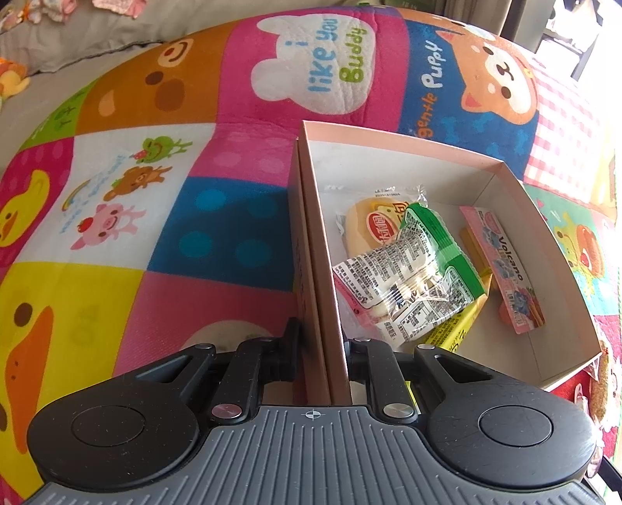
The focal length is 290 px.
Would you say the pink box at (323, 272) lies more than 30cm from where the camera is? -> no
How far do you reckon the pink box at (323, 272) is from the colourful play mat at (218, 218), in cm? -> 12.0
Is the spot at (198, 268) out past 40cm from the camera? -> no
Distance from camera: which is greater, the spot at (179, 385) or the colourful play mat at (218, 218)? -> colourful play mat at (218, 218)
Which is the more distant of the spot at (248, 235) and the spot at (185, 377)? -> spot at (248, 235)
Please tell me whether the spot at (542, 282) or the spot at (301, 300) is farther from the camera. -> spot at (542, 282)
How far is the spot at (441, 152) from where the picture was taken, in cm? -> 21.2
Find the real distance, not the image one, between the spot at (301, 300) and the spot at (198, 268). Answer in cm. -> 7.6
